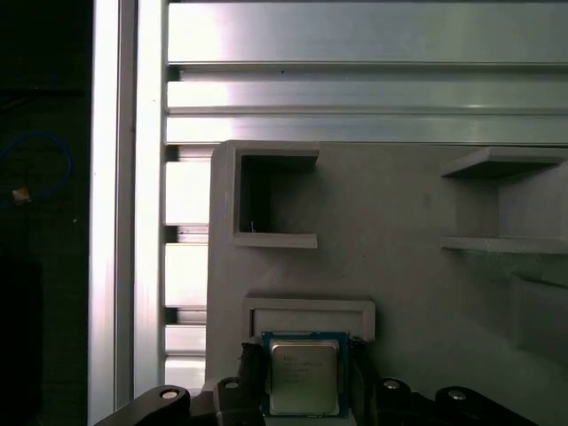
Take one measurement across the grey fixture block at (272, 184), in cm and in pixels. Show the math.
Physical size ≈ 3.8 cm
Edges: (271, 245), (273, 142)
Size in pixels = √((273 − 271)² + (245 − 142)²) = 103 px
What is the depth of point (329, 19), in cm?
17.2
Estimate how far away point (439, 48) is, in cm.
17.1
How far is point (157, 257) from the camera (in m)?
0.171
